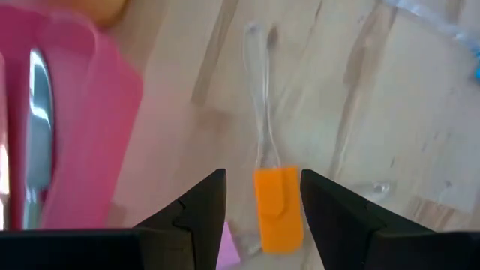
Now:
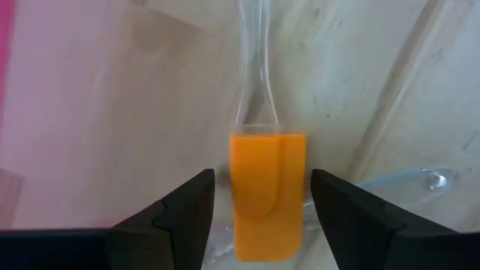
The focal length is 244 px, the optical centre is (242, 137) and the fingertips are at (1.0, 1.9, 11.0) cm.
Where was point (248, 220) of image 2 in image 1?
[268, 222]
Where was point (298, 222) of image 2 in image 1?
[299, 222]
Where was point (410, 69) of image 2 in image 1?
[349, 126]
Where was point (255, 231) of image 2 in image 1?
[273, 227]
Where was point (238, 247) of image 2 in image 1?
[264, 241]
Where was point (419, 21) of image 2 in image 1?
[349, 94]
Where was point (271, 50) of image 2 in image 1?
[272, 119]
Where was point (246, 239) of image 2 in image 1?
[267, 235]
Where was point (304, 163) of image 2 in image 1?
[297, 182]
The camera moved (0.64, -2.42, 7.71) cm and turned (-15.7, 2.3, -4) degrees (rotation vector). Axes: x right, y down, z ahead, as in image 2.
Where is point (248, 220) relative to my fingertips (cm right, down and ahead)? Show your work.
In image 1: (268, 222)
Lens distortion: small
With the camera's turn undone = (268, 222) rotated by (15.7, -2.3, 4) degrees = (254, 153)
Disparity in y = 153 − 220 = -67 px
Pixels from centre = 153 − 137 = 16 px
Depth = (focal length × move down − pixels from centre × move ahead) ÷ disparity = (244 × (-2.42) − 16 × 7.71) ÷ (-67) = (-590.48 − 123.36) ÷ (-67) = -713.84 ÷ (-67) = 10.7 cm
Right of the camera = (x − centre x) × depth ÷ focal length = (248 − 242) × 10.7 ÷ 244 = 0.3 cm
Down from the camera = (y − centre y) × depth ÷ focal length = (220 − 137) × 10.7 ÷ 244 = 3.6 cm
From the fingertips = (right, down, depth) − fingertips = (0.3, 3.6, 10.7) − (1.0, 1.9, 11.0) = (-0.7, 1.7, -0.3) cm
Between the fingers? maybe
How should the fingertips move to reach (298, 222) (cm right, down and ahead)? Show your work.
In image 1: (299, 222)
Lens distortion: small
With the camera's turn undone = (299, 222) rotated by (15.7, -2.3, 4) degrees = (282, 155)
Disparity in y = 155 − 222 = -67 px
Pixels from centre = 155 − 137 = 18 px
Depth = (focal length × move down − pixels from centre × move ahead) ÷ disparity = (244 × (-2.42) − 18 × 7.71) ÷ (-67) = (-590.48 − 138.78) ÷ (-67) = -729.26 ÷ (-67) = 10.9 cm
Right of the camera = (x − centre x) × depth ÷ focal length = (298 − 242) × 10.9 ÷ 244 = 2.5 cm
Down from the camera = (y − centre y) × depth ÷ focal length = (222 − 137) × 10.9 ÷ 244 = 3.8 cm
From the fingertips = (right, down, depth) − fingertips = (2.5, 3.8, 10.9) − (1.0, 1.9, 11.0) = (1.5, 1.9, -0.1) cm
Between the fingers? no
